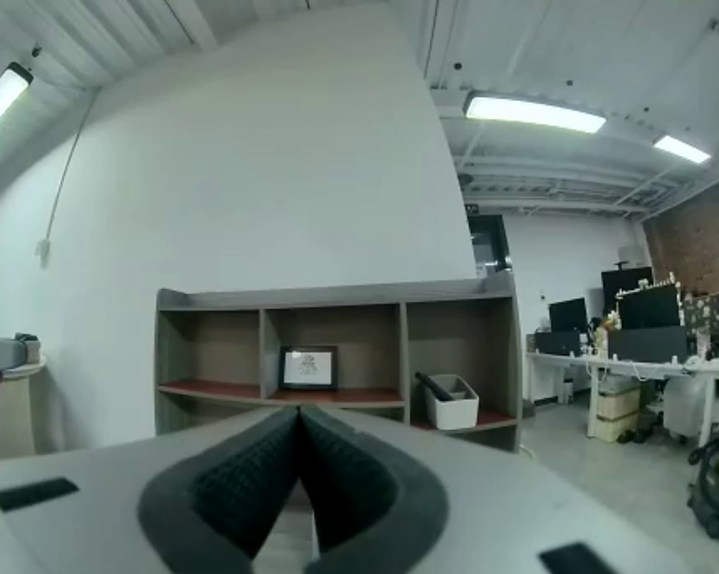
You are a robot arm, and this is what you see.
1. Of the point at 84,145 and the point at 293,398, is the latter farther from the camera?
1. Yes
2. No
2. No
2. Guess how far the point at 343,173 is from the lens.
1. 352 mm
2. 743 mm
2. 743 mm
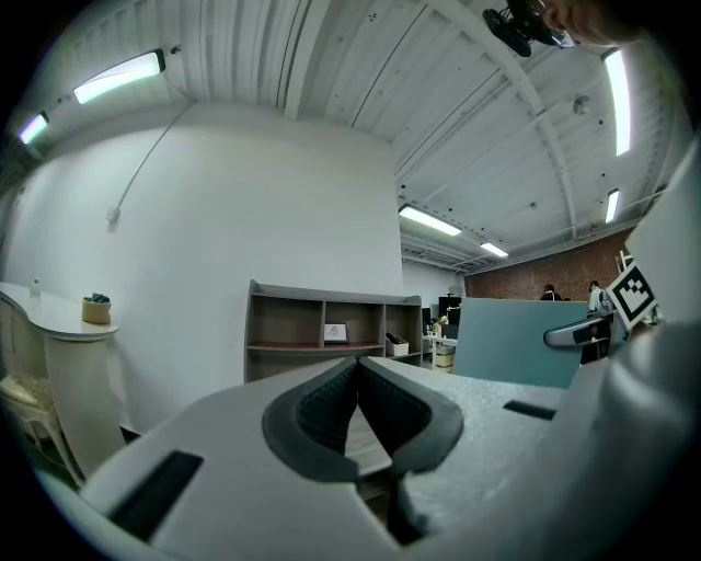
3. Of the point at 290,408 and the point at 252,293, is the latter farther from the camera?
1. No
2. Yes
2. Yes
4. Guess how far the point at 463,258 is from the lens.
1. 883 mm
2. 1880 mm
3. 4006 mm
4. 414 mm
3. 4006 mm
